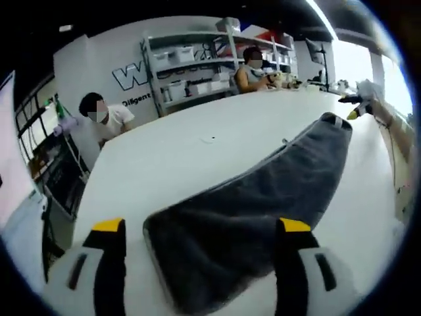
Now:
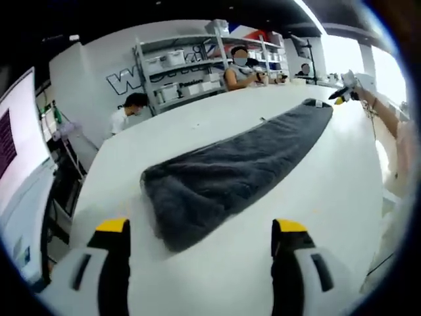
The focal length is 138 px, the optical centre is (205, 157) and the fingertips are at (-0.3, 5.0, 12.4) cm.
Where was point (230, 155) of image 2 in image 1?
[254, 200]
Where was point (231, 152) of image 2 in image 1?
[254, 195]
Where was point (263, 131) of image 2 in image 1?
[288, 161]
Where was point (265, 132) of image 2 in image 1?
[291, 163]
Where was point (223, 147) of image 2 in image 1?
[244, 185]
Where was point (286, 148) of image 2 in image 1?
[315, 190]
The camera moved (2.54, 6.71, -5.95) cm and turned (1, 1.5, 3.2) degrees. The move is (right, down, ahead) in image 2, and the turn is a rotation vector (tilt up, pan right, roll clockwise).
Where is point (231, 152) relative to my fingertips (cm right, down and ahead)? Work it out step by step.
Same point in image 1: (254, 195)
Lens distortion: small
Corrected for the turn = (254, 195) rotated by (-1, -1.5, -3.2) degrees = (252, 195)
Parallax in y = 195 - 152 = 43 px
Pixels from centre = 195 - 157 = 38 px
Depth = (focal length × move down - pixels from centre × move ahead) / parallax = (138 × 6.71 - 38 × (-5.95)) / 43 = (925.98 - (-226.1)) / 43 = 1152.08 / 43 = 26.8 cm
Right of the camera = (x - centre x) × depth / focal length = (231 - 205) × 26.8 / 138 = 5.0 cm
Down from the camera = (y - centre y) × depth / focal length = (152 - 157) × 26.8 / 138 = -1.0 cm
From the fingertips = (right, down, depth) - fingertips = (5.0, -1.0, 26.8) - (-0.3, 5.0, 12.4) = (5.3, -6.0, 14.4) cm
Would the fingertips close on that exact spot? no
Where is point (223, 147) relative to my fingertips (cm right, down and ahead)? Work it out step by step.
Same point in image 1: (244, 185)
Lens distortion: small
Corrected for the turn = (244, 185) rotated by (-1, -1.5, -3.2) degrees = (242, 185)
Parallax in y = 185 - 147 = 38 px
Pixels from centre = 185 - 157 = 28 px
Depth = (focal length × move down - pixels from centre × move ahead) / parallax = (138 × 6.71 - 28 × (-5.95)) / 38 = (925.98 - (-166.6)) / 38 = 1092.58 / 38 = 28.8 cm
Right of the camera = (x - centre x) × depth / focal length = (223 - 205) × 28.8 / 138 = 3.8 cm
Down from the camera = (y - centre y) × depth / focal length = (147 - 157) × 28.8 / 138 = -2.1 cm
From the fingertips = (right, down, depth) - fingertips = (3.8, -2.1, 28.8) - (-0.3, 5.0, 12.4) = (4.1, -7.1, 16.4) cm
Would the fingertips close on that exact spot? no
